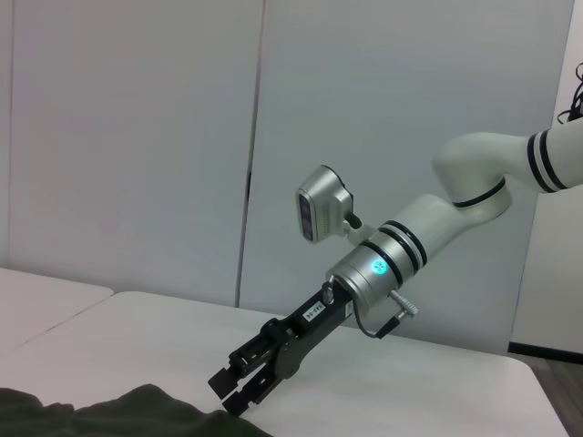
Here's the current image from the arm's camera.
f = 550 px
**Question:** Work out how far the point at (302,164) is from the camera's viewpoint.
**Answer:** 0.776 m.

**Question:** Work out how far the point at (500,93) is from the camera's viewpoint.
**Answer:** 0.715 m.

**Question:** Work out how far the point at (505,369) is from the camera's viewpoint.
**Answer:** 0.694 m.

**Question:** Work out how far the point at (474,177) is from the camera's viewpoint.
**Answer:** 0.544 m.

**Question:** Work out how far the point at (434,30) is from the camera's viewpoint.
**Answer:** 0.715 m.

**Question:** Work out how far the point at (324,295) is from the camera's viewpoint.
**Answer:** 0.513 m.

